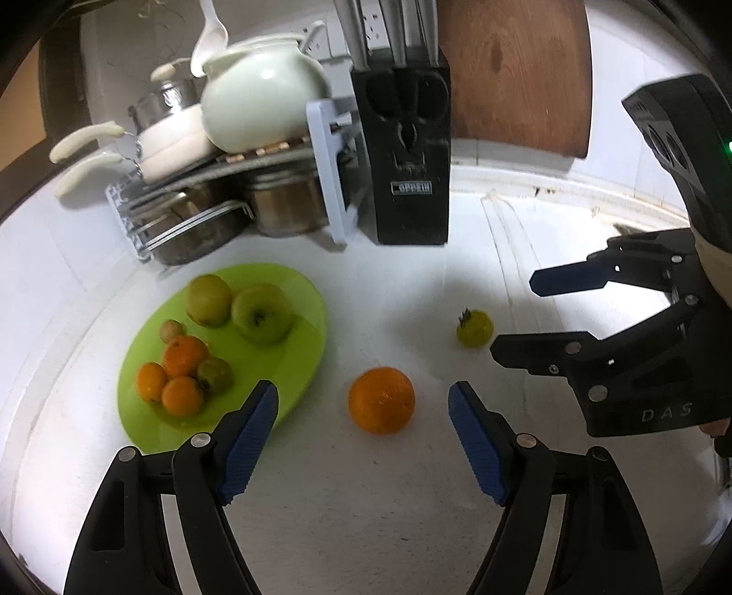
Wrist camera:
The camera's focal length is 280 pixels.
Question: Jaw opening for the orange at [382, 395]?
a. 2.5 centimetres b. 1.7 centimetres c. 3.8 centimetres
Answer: c

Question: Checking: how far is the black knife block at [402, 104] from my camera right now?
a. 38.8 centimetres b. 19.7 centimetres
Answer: b

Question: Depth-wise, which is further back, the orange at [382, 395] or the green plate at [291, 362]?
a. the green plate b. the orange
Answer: a

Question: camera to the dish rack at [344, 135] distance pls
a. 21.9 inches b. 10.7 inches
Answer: b

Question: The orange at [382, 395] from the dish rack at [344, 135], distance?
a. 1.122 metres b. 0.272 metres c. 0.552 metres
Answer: b

